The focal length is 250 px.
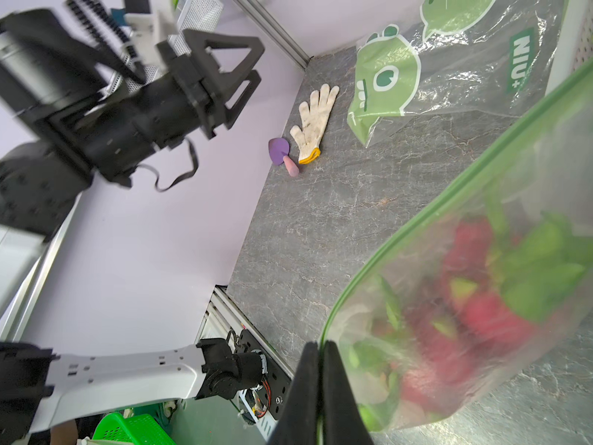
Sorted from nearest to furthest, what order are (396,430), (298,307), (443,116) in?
(396,430)
(443,116)
(298,307)

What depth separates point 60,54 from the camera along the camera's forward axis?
0.201m

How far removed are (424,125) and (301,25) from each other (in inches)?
18.86

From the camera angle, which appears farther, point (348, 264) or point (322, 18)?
point (322, 18)

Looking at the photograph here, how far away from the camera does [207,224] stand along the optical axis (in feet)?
2.394

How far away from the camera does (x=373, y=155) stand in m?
0.480

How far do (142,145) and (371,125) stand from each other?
0.331 m

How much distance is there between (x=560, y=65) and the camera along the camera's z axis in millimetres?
212

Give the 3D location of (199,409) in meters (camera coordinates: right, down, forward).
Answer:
(-0.248, 0.454, 0.683)

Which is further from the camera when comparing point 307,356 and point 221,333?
point 221,333

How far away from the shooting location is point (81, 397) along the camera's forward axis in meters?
0.330

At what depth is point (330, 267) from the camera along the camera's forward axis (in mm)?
489

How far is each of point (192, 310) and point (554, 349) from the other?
771mm

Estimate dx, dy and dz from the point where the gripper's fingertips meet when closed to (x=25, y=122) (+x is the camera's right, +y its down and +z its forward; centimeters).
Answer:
(-20.6, -11.7, 10.2)

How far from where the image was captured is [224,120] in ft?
0.829

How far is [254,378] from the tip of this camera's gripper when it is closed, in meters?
0.480

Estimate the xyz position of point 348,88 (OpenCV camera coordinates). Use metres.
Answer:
(0.128, -0.300, 0.584)

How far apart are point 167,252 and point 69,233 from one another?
19.3cm

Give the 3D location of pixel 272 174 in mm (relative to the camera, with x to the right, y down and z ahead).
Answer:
(-67, -130, 730)

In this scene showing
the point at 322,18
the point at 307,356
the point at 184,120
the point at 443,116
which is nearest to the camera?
the point at 307,356

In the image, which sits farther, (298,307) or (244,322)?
(244,322)

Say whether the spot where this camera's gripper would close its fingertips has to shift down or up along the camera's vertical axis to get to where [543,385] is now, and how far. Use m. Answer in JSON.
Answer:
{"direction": "down", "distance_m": 0.111}

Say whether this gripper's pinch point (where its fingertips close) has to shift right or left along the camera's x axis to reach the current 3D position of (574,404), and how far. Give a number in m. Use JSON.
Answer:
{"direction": "right", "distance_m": 0.263}

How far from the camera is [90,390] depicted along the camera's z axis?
33.5cm

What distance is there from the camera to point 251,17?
2.261ft

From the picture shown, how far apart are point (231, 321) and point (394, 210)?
508mm

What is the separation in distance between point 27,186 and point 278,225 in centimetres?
46.8
